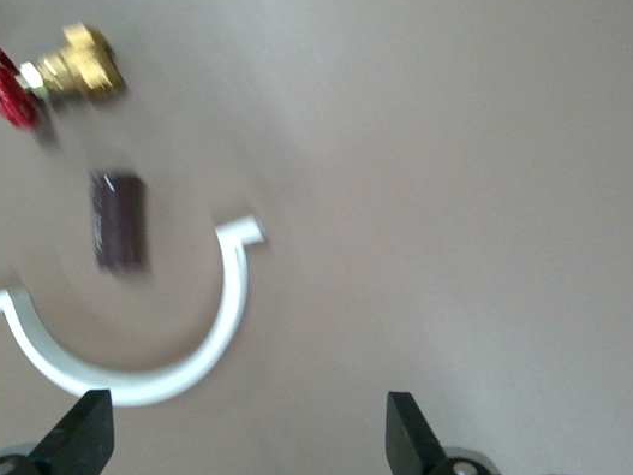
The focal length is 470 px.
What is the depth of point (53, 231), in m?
0.32
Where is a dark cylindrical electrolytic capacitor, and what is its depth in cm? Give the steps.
Location: (117, 221)
Endpoints: (117, 172), (120, 271)
Size in pixels = √((120 - 117)² + (271 - 172)²) = 99 px
True size ≈ 6.4 cm
Depth = focal length × true size / size in pixels = 470 × 6.4 / 99 = 30.4 cm
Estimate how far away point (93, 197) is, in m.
0.29
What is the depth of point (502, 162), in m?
0.29
